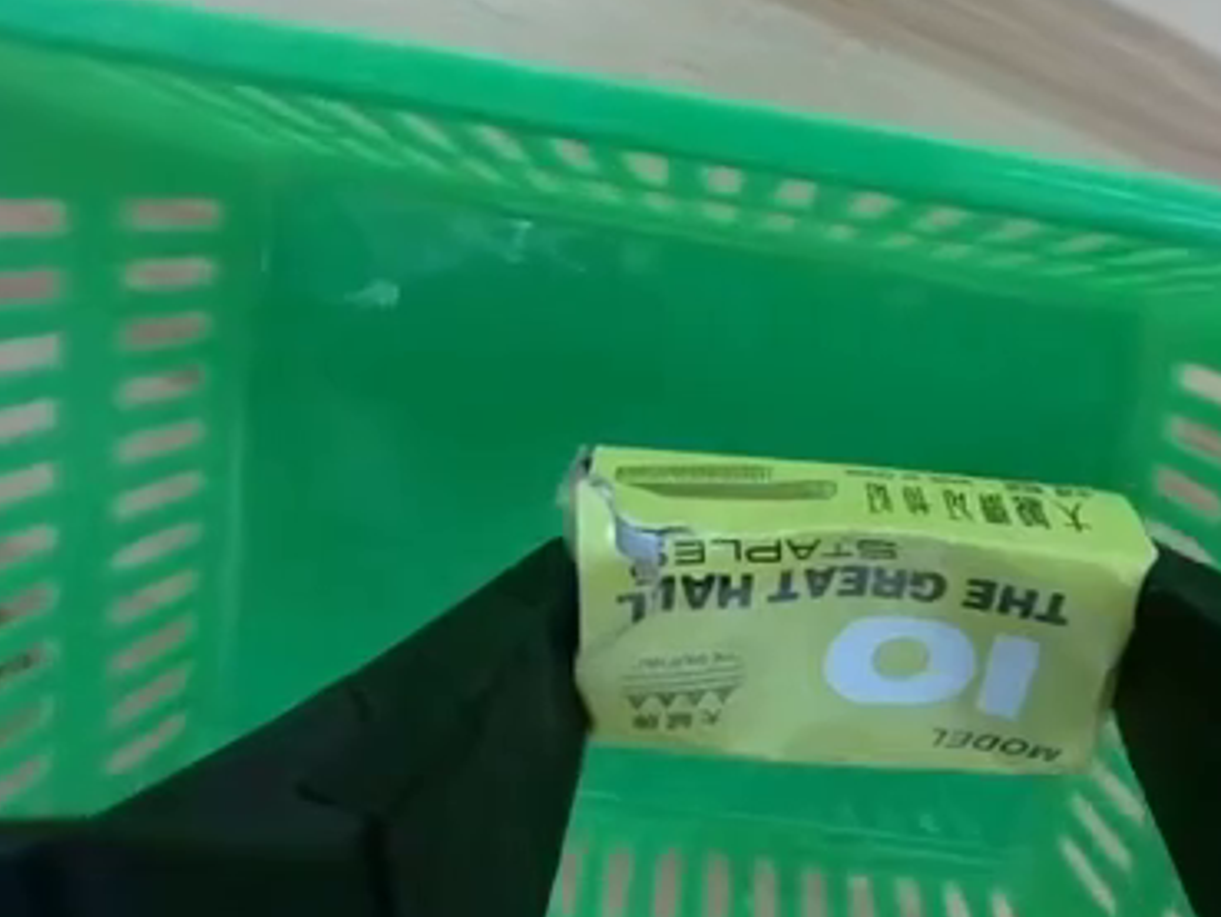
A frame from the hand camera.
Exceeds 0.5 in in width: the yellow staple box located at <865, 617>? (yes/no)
Yes

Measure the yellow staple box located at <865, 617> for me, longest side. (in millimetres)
48 mm

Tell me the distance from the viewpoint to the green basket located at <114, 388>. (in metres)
0.126 m

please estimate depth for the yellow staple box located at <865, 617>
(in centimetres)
9.2 cm

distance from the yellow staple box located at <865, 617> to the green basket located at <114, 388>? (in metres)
0.094 m

